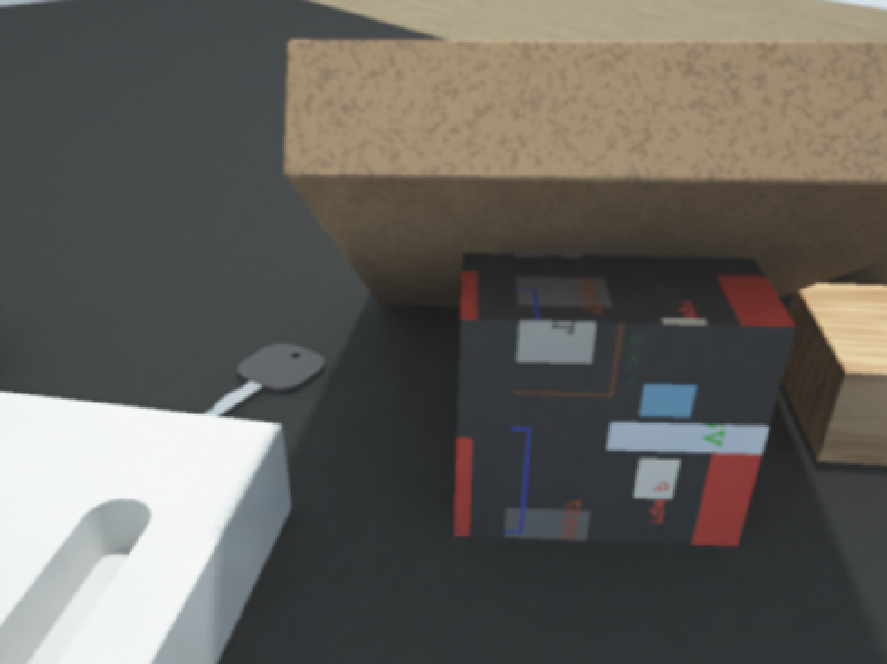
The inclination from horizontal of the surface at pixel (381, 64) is 55 deg.
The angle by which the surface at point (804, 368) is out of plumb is 0 deg.
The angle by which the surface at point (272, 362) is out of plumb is 90 deg.
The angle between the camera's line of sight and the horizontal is 29 deg.
